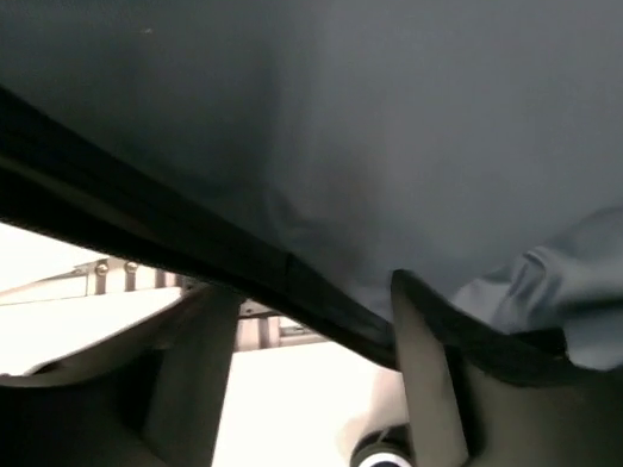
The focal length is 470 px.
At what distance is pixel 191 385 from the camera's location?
102 mm

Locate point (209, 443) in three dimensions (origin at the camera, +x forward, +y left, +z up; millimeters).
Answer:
(116, 25, -52)

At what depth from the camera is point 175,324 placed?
98 mm

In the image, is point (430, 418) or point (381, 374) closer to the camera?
point (430, 418)

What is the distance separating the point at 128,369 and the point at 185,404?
0.096ft

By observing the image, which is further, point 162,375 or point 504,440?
point 162,375

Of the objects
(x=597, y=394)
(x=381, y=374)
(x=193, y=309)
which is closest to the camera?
(x=597, y=394)

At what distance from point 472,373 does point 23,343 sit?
48.6 centimetres

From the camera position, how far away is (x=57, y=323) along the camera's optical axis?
0.45m

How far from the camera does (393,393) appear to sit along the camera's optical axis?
385 mm

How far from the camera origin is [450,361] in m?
0.08

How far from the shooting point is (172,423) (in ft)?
0.30

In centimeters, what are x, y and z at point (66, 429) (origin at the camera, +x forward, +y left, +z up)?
(5.7, 3.0, -2.4)

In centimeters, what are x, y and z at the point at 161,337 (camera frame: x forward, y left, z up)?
(9.0, 2.9, -2.0)

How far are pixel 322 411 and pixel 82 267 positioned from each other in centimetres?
26.6

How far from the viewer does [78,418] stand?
0.06 m

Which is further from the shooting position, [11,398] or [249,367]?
[249,367]

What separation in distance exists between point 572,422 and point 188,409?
0.08 metres

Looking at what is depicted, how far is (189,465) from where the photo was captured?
0.10 metres

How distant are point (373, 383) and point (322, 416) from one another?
51 millimetres

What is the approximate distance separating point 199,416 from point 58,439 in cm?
5.3

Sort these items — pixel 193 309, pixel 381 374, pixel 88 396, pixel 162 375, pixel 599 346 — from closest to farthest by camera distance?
pixel 88 396, pixel 162 375, pixel 193 309, pixel 599 346, pixel 381 374

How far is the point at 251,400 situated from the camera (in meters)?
0.40
